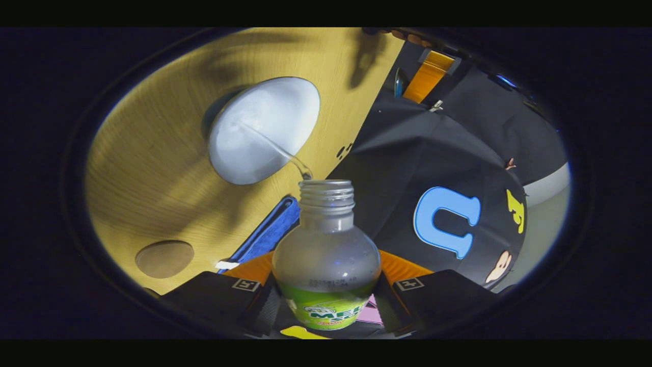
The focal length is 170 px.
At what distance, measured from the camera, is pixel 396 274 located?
89mm

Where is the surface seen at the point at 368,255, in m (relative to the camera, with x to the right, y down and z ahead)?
(0.026, 0.037, 0.089)

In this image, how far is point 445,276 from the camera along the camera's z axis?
2.70 inches

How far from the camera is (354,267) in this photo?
3.21 inches

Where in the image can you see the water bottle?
[326, 255]

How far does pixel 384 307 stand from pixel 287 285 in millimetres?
63

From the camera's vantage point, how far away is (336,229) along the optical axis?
0.09 meters

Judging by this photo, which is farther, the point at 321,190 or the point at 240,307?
the point at 321,190

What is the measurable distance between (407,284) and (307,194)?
8.0cm

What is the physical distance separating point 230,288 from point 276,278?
0.105 ft

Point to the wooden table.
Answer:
[147, 173]

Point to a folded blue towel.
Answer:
(267, 232)

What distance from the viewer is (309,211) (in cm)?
9.0

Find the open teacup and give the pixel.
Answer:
[262,130]

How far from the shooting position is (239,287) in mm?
69

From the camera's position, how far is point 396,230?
19.20 inches

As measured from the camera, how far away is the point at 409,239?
1.545 feet

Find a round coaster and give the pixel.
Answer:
[164, 258]

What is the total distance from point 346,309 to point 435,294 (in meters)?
0.06

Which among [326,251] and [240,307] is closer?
[240,307]

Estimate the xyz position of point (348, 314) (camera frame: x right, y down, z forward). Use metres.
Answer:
(0.018, 0.092, 0.090)
